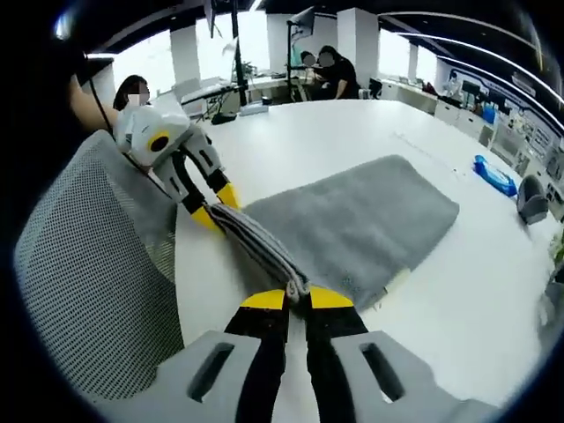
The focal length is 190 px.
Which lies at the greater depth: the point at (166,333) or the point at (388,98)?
point at (388,98)
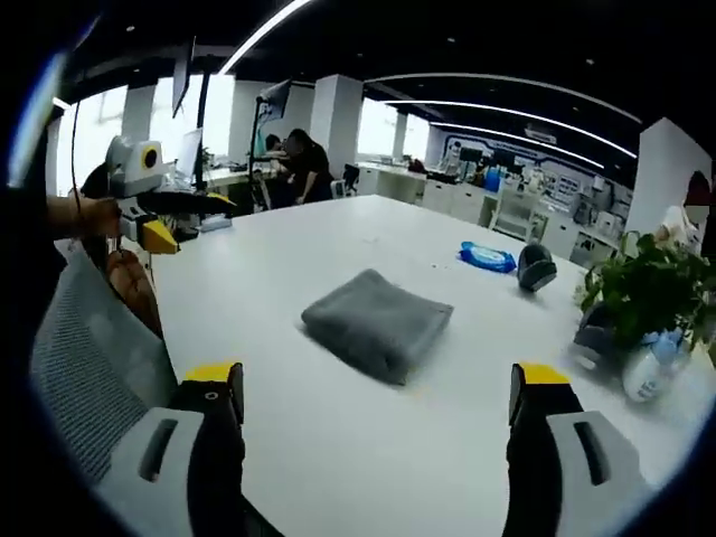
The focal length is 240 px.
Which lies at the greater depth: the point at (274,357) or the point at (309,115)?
point at (309,115)
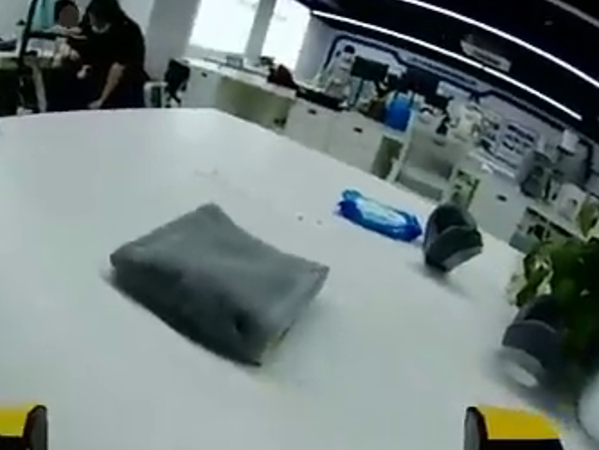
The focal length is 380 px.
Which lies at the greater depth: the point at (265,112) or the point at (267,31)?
point at (267,31)
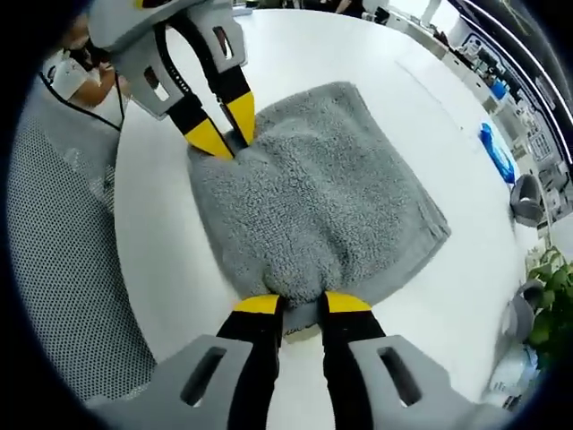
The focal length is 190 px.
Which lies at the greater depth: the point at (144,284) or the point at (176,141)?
point at (176,141)
